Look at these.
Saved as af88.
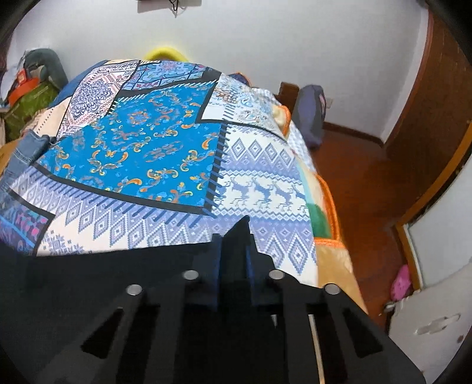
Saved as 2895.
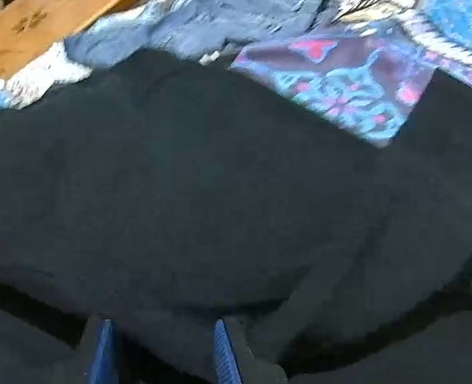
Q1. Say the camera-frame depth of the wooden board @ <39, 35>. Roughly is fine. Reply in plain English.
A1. The wooden board @ <39, 35> lies at roughly 64 centimeters from the camera.

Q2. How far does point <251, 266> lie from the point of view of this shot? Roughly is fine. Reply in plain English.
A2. The camera is separated from point <251, 266> by 16 centimeters.

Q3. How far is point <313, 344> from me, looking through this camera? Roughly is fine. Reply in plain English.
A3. From the viewpoint of this photo, point <313, 344> is 14 centimeters away.

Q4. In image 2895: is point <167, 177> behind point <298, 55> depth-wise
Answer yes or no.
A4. no

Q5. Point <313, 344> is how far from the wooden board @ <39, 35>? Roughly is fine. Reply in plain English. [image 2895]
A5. distance from the wooden board @ <39, 35> to point <313, 344> is roughly 71 centimeters

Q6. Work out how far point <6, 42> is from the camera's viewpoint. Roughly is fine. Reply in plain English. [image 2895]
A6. In camera coordinates, point <6, 42> has a depth of 65 centimeters.

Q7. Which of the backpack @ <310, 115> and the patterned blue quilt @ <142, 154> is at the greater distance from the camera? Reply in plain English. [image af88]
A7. Comparing the patterned blue quilt @ <142, 154> and the backpack @ <310, 115>, the more distant object is the backpack.

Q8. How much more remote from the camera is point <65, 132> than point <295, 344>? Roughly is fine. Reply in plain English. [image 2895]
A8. How much farther point <65, 132> is than point <295, 344> from the camera: 9 centimeters.

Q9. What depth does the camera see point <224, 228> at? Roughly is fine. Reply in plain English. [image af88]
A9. The camera sees point <224, 228> at a depth of 16 centimeters.

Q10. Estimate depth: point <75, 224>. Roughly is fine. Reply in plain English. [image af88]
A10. The camera's distance to point <75, 224> comes out to 13 centimeters.

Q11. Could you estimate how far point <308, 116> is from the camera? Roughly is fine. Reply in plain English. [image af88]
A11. The z-distance from the camera to point <308, 116> is 105 centimeters.

